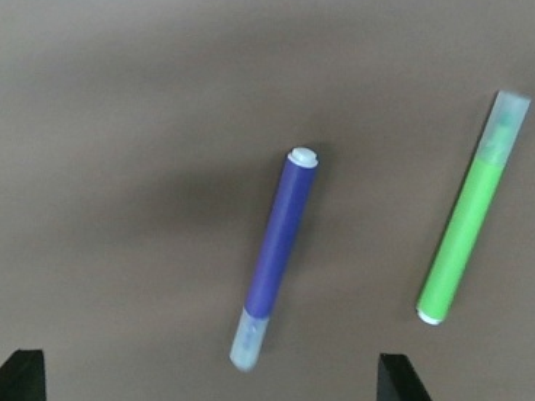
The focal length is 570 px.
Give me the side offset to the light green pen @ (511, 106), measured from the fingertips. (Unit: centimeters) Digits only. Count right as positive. +13.9
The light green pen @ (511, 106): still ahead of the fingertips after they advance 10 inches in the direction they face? No.
